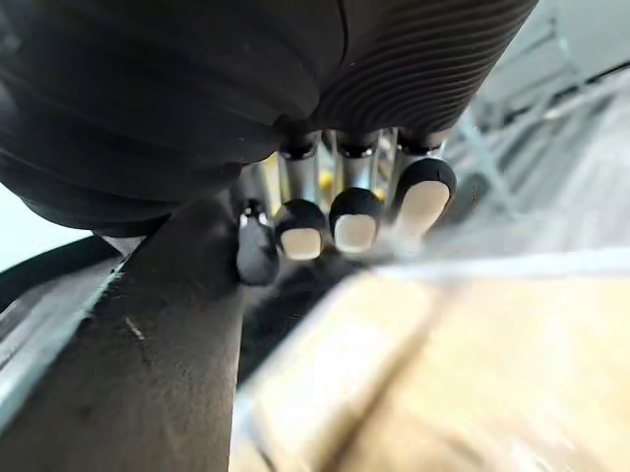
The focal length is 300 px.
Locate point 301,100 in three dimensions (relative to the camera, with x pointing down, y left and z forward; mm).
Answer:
(-31, 1, 64)

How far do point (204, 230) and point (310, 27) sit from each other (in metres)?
0.064

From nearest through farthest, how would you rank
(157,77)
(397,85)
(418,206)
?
(157,77) → (397,85) → (418,206)

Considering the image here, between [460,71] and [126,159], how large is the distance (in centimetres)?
7.5

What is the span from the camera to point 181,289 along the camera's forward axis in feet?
0.243

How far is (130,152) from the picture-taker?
0.179 ft

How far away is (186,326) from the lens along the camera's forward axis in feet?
0.233

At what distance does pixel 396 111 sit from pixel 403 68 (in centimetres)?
1.5

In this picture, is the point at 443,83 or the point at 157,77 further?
the point at 443,83

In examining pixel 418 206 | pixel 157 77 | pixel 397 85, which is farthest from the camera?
pixel 418 206

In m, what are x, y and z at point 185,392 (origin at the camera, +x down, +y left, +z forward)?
(0.031, 0.026, 0.064)

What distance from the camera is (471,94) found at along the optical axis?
81 mm

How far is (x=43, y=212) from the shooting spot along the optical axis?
0.223 feet

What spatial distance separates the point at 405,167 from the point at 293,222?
0.047m

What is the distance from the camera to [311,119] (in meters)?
0.087

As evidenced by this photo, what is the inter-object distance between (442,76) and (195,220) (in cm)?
7.8

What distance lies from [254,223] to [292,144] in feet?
0.115

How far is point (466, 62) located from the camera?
0.068 m

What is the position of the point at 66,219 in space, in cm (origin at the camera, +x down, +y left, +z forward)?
(-0.6, 5.7, 7.0)

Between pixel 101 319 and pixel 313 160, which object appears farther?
pixel 313 160

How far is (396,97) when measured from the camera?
0.249ft

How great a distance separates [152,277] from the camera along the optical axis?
0.215 feet
